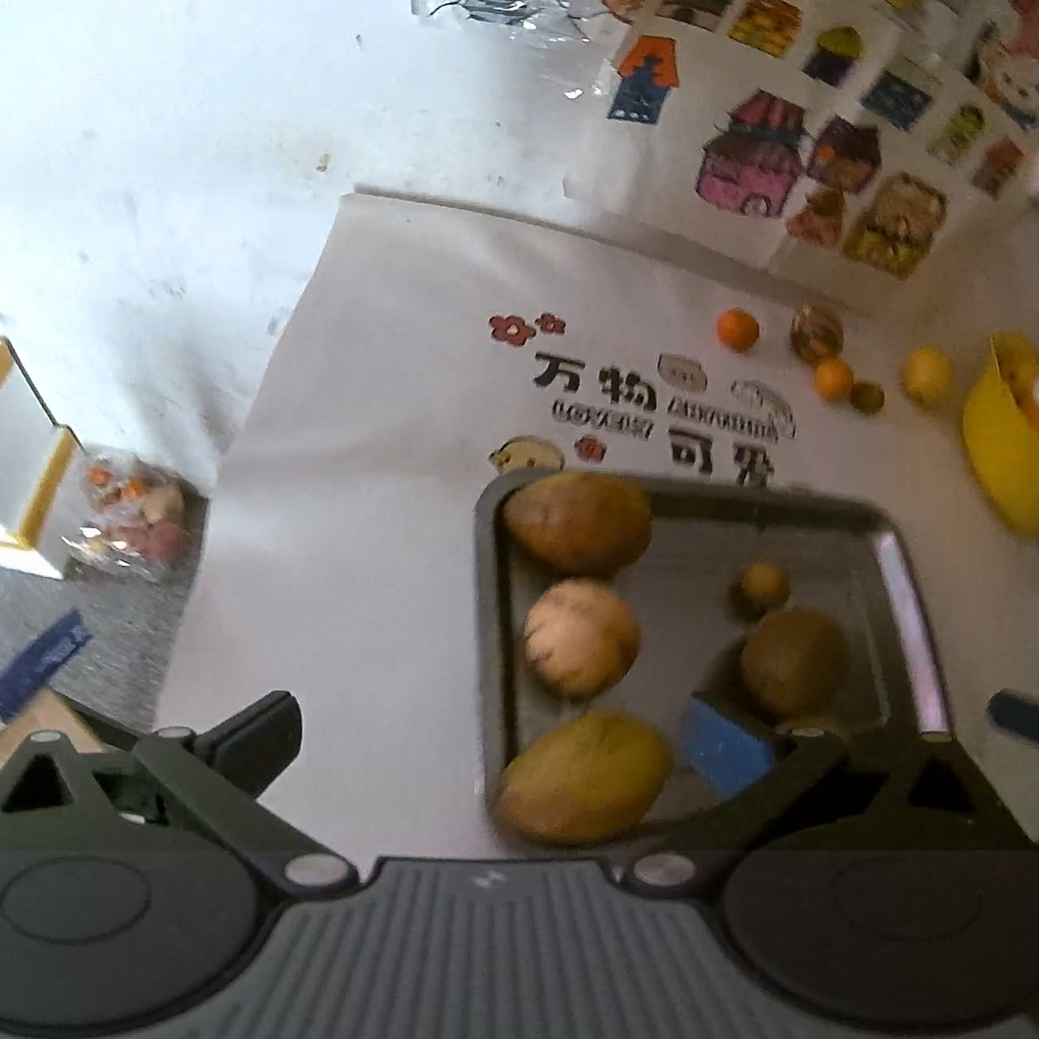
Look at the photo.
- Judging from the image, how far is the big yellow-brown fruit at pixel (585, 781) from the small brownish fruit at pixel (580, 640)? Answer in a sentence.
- The distance is about 0.060 m.
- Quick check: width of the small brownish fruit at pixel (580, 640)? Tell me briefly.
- Just about 0.050 m.
